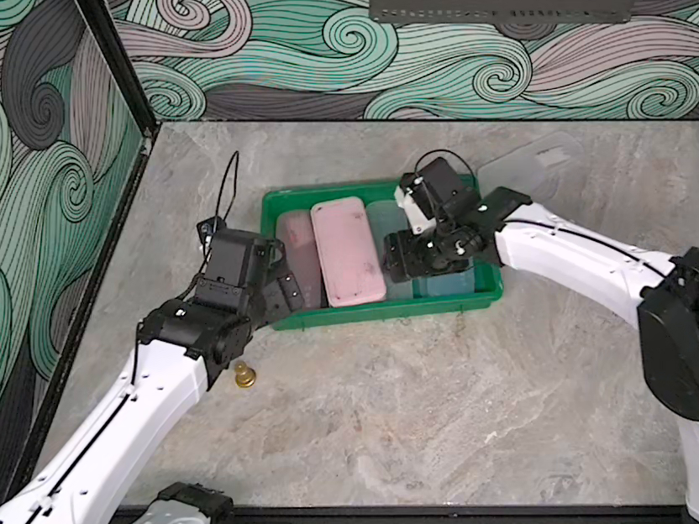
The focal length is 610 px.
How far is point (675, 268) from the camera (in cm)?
54.0
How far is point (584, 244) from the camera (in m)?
0.59
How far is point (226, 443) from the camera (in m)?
0.84
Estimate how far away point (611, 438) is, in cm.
84.2
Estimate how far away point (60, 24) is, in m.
0.98
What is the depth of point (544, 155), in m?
1.16
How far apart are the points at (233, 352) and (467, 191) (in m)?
0.32
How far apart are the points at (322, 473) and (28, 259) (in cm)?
52.6
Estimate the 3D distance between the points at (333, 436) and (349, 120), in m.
0.64
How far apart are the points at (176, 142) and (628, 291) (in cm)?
95.4
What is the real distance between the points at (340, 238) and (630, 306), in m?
0.55
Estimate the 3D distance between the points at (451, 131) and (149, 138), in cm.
62.0
